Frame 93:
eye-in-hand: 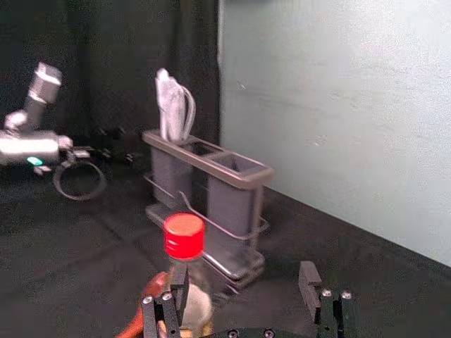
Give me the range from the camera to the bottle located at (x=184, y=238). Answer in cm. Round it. 19 centimeters
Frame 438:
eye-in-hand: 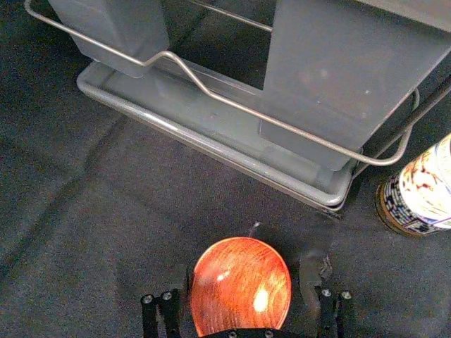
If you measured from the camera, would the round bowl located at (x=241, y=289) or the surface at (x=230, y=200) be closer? the round bowl located at (x=241, y=289)
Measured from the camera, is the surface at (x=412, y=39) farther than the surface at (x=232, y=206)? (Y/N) N
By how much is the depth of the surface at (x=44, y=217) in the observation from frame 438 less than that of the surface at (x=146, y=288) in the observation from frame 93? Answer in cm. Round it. 16 centimeters
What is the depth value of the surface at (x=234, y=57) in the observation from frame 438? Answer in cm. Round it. 26 centimeters
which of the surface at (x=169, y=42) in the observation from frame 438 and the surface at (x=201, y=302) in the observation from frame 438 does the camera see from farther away the surface at (x=169, y=42) in the observation from frame 438
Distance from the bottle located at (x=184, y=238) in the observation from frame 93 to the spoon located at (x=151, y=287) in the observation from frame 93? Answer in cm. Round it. 20 centimeters
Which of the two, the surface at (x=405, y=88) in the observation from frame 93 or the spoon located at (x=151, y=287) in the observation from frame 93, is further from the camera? the surface at (x=405, y=88) in the observation from frame 93
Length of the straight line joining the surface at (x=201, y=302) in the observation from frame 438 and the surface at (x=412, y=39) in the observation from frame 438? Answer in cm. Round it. 16 centimeters
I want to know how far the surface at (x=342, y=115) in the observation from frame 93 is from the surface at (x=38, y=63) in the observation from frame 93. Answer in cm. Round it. 85 centimeters
